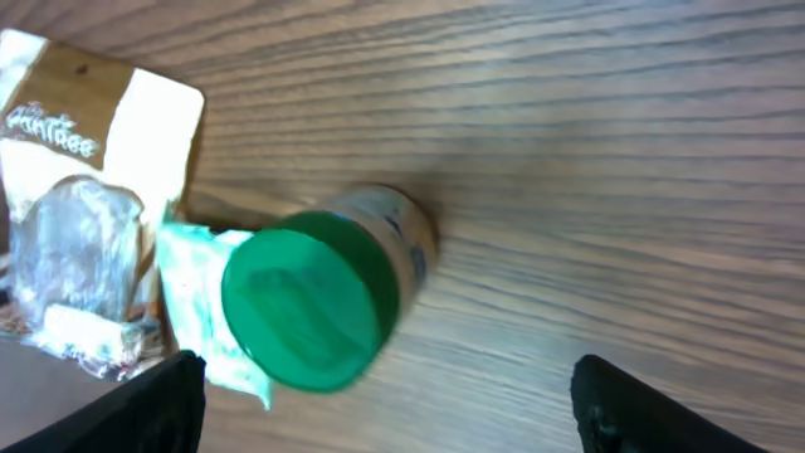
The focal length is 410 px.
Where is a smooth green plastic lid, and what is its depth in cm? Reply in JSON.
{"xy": [308, 320], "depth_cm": 14.3}
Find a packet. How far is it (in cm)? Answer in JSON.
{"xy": [98, 120], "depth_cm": 23.3}
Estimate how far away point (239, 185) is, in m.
0.24
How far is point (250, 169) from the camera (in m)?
0.24
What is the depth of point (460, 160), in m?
0.20
